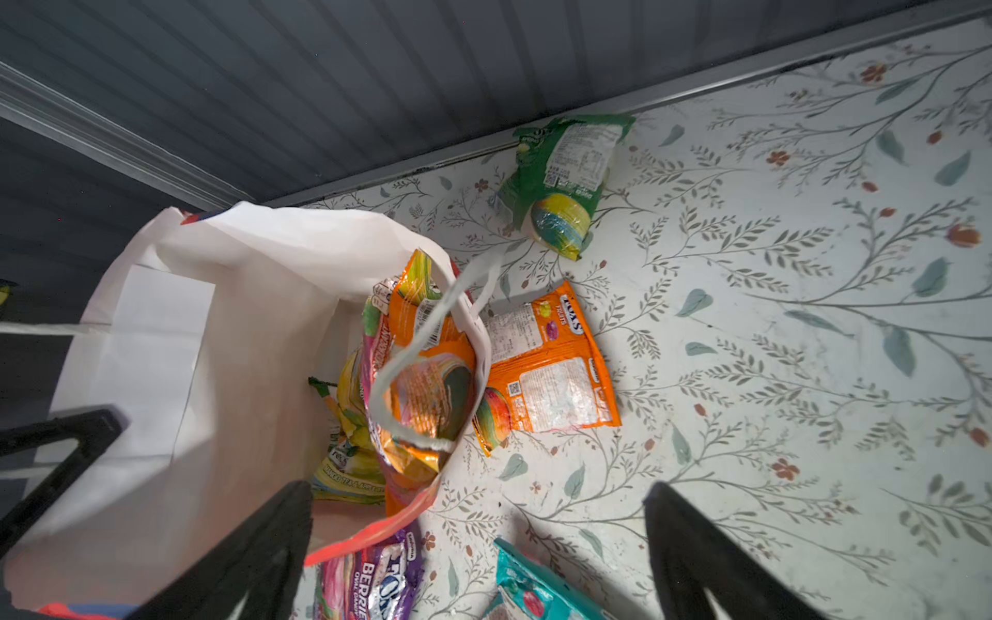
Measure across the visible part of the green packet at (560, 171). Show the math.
Real span ≈ 10.3 cm
Edge pixels: (516, 154), (602, 188)
Span in pixels = sqrt((602 - 516)^2 + (188 - 154)^2) = 92 px
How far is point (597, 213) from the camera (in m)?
0.378
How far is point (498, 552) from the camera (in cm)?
31.6
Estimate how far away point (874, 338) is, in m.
0.261
